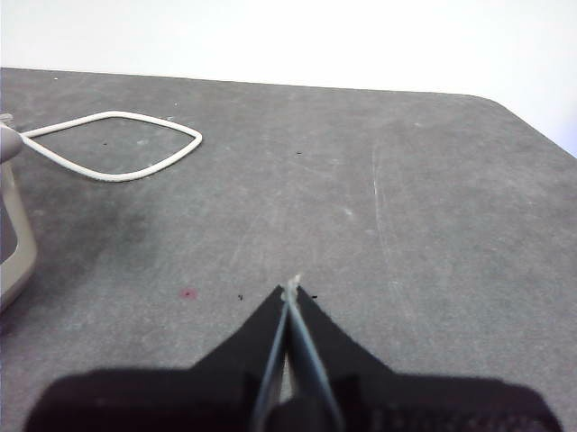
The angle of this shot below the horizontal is 34 deg.
